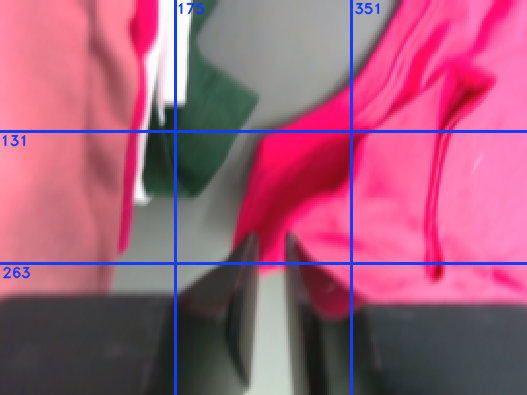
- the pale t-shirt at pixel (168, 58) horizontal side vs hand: left
